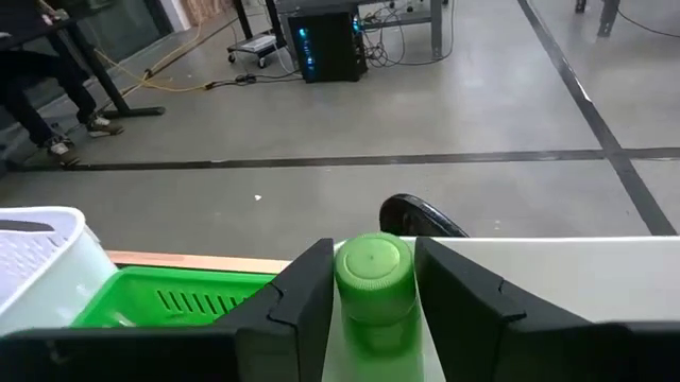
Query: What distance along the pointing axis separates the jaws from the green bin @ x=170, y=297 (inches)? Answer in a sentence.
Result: Measured along the approach axis, the fingertips are short of the green bin @ x=170, y=297 by 1.9 in.
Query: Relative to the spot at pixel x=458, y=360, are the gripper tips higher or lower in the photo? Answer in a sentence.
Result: In the photo, the gripper tips appear higher than the spot at pixel x=458, y=360.
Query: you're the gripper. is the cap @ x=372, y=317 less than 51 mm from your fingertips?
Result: yep
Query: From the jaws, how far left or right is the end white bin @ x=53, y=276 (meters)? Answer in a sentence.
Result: To line the gripper up with the end white bin @ x=53, y=276, it needs to move 0.133 m left.
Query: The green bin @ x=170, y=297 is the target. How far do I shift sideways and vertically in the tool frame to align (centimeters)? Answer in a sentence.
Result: To center the green bin @ x=170, y=297 on the tool axis, the gripper moves 10.0 cm left and 5.7 cm down.
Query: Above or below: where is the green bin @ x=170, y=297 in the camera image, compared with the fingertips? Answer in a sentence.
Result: In the camera image, the green bin @ x=170, y=297 is below the fingertips.
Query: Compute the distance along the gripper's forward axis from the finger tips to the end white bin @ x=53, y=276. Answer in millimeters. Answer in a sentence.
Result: Only counting the approach direction, the end white bin @ x=53, y=276 is forward of the fingertip plane by 25 mm.
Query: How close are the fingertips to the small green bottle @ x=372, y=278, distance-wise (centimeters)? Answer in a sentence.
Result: The Euclidean distance from the gripper fingertips to the small green bottle @ x=372, y=278 is 1.7 cm.
